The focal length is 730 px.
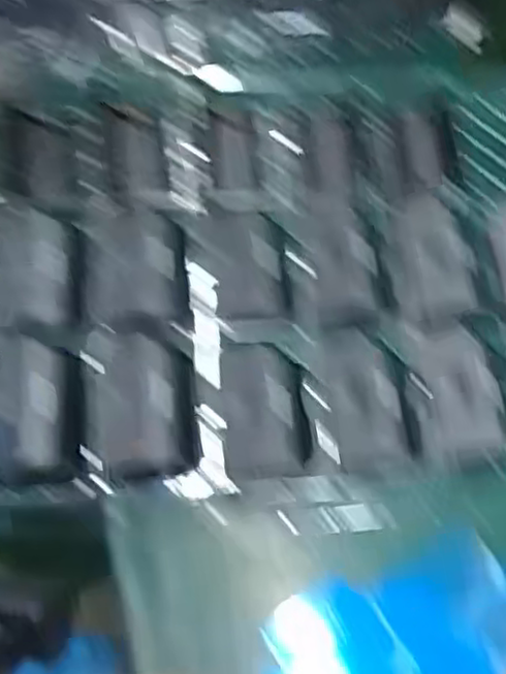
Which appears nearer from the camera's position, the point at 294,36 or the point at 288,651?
the point at 288,651

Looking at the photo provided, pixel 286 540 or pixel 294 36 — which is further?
pixel 294 36

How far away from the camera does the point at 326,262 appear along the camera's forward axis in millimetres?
441

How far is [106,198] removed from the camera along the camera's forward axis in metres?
0.47

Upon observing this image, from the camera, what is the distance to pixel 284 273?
0.44 m

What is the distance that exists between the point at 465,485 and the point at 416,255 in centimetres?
14.0

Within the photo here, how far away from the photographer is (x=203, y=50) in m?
0.56

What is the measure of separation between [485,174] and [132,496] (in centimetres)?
32.2

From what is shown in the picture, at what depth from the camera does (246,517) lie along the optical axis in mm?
361

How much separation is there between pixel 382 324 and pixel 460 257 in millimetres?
67

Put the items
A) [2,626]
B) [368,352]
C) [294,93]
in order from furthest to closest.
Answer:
[294,93]
[368,352]
[2,626]

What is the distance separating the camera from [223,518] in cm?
36.0

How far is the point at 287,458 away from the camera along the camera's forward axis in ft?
1.21

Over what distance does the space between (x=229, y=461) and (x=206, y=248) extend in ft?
0.47

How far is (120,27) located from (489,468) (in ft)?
1.25

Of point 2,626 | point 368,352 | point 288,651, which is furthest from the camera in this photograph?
point 368,352

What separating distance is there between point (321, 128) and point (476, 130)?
4.16 inches

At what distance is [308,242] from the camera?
1.469 feet

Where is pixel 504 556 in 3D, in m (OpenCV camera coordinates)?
(0.131, 0.114, 0.355)

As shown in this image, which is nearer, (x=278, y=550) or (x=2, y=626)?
(x=2, y=626)

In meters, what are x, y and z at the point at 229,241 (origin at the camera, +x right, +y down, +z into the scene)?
(-0.012, -0.054, 0.454)

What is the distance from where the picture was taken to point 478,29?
563 millimetres

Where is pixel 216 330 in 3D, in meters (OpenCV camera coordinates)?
(-0.020, -0.002, 0.417)
